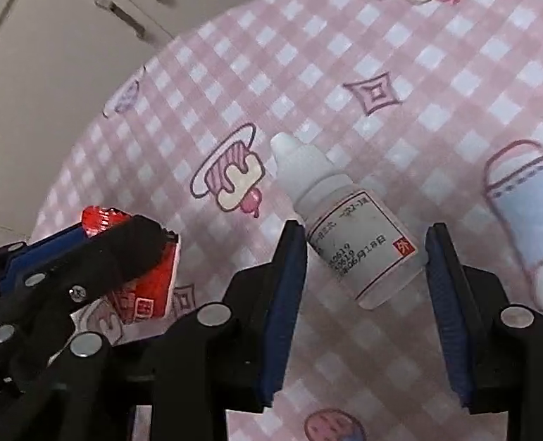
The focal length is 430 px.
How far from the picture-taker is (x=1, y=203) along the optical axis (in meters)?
0.52

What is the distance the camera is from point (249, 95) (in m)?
0.25

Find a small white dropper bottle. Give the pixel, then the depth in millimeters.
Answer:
[347, 228], 114 millimeters

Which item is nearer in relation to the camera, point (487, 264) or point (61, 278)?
point (61, 278)

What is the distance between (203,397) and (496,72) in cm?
19.2

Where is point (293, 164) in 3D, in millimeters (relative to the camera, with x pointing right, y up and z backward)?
(6, 17, -128)

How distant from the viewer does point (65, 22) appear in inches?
20.17

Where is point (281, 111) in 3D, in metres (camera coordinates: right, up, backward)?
(0.005, 0.061, -0.240)

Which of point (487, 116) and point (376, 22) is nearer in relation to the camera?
point (487, 116)

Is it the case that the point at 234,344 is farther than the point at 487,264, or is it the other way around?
the point at 487,264

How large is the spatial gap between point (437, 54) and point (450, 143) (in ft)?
0.17

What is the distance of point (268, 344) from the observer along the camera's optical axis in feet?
0.28

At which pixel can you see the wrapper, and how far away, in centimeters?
[148, 288], 15.3 centimeters

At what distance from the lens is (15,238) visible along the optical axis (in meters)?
0.56

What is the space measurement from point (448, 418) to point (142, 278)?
138 mm

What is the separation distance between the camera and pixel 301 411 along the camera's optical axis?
0.20 meters

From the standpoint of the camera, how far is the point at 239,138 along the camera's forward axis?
25.1cm

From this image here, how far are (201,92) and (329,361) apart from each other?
0.600 ft

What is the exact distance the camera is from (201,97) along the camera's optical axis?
0.27 m
